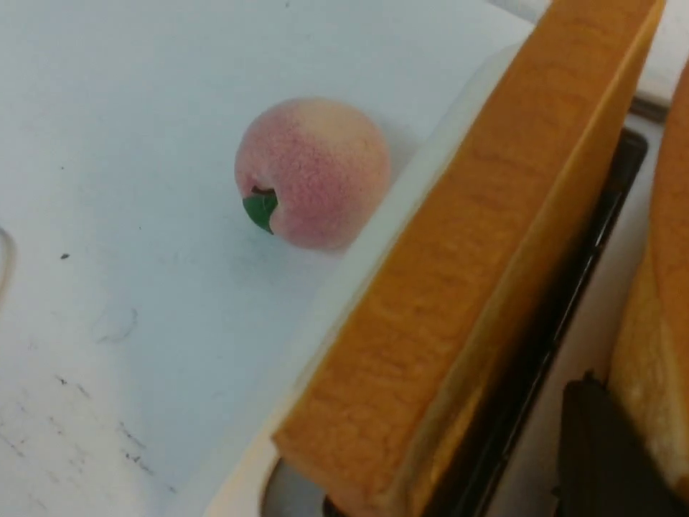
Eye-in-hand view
Operator: What distance is pixel column 560, row 358 from the camera at?
A: 14.2 centimeters B: 54.6 centimeters C: 27.9 centimeters D: 7.3 centimeters
Robot: A
Operator: What distance is pixel column 70, row 212 from the camera at?
A: 65.0 centimeters B: 182.6 centimeters C: 109.0 centimeters D: 38.8 centimeters
Robot: D
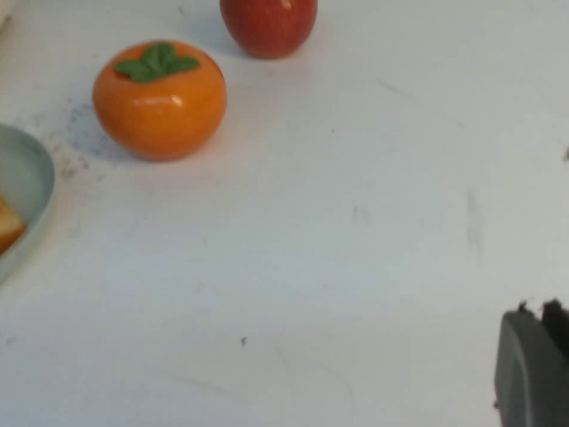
Operator: What distance is pixel column 105, row 88 from the camera at?
A: 156.1 centimeters B: 72.4 centimeters C: 33.6 centimeters D: 15.6 centimeters
Robot: C
Operator: What distance is pixel column 161, row 385 from the camera at?
A: 23.9 centimeters B: 14.3 centimeters
Robot: A
